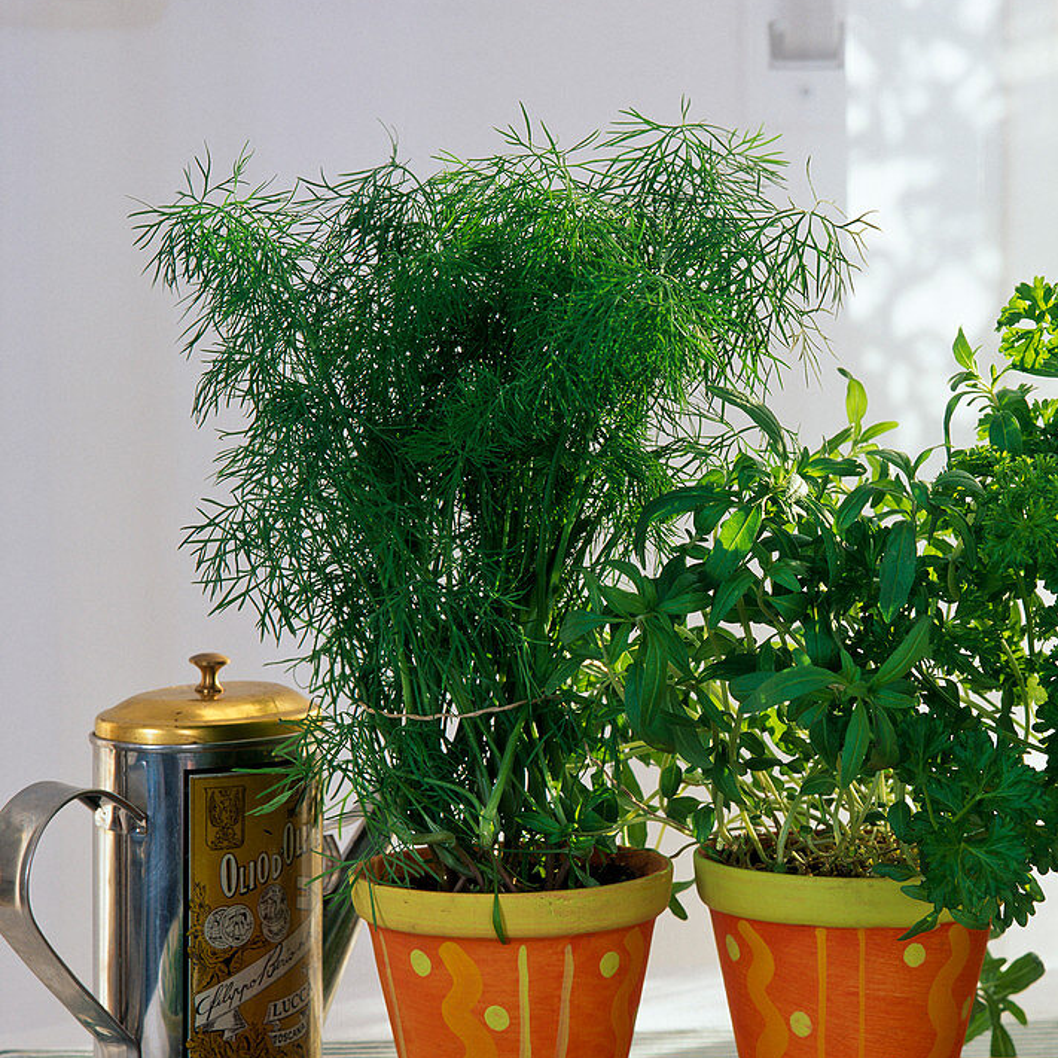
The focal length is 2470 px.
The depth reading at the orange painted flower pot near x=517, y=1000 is 94.8 centimeters.
